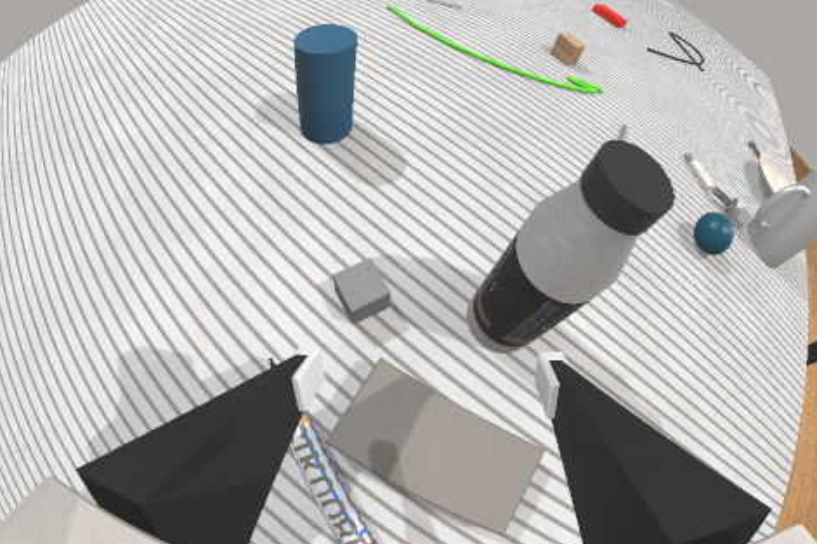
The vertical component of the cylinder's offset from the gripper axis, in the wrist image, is 4.9 inches up.
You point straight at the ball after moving 9.1 inches right and 0.9 inches up.
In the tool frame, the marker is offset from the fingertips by 1.9 inches left, 3.0 inches down and 0.2 inches forward.
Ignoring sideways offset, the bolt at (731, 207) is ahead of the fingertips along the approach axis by 9.0 inches.
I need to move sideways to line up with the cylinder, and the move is 2.9 inches left.
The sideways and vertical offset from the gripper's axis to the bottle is 1.9 inches right and 1.5 inches up.
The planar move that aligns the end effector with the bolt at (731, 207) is 12.2 inches right and 1.6 inches up.
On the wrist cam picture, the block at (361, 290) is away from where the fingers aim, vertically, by 0.2 inches up.
